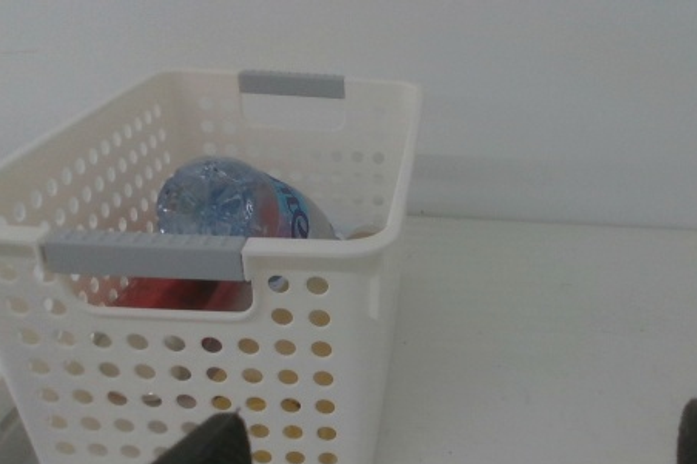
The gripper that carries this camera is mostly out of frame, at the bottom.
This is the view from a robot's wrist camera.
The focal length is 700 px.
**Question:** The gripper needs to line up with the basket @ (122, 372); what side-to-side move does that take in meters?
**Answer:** left 0.134 m

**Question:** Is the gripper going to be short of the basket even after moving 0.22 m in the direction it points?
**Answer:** no

